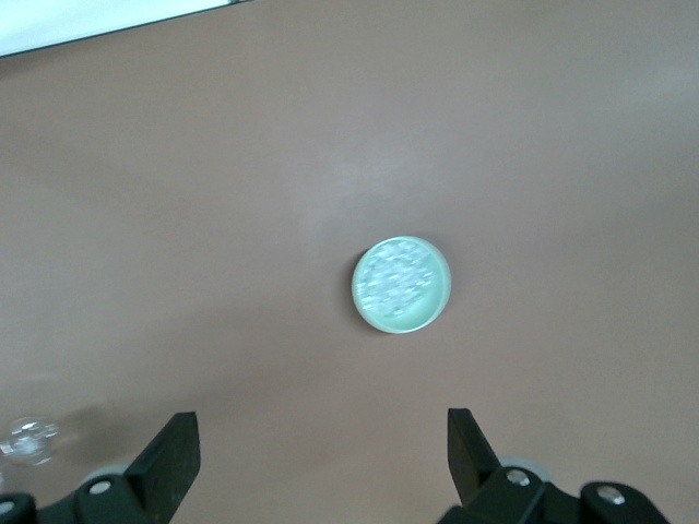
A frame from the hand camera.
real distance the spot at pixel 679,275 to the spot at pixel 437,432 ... 48.9 cm
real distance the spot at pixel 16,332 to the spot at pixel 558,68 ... 89.5 cm
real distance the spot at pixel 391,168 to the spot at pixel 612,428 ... 57.0 cm
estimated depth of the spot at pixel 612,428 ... 70.5 cm
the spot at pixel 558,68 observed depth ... 66.5 cm
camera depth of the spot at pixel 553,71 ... 66.4 cm
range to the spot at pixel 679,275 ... 70.8 cm
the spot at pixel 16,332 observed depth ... 58.1 cm
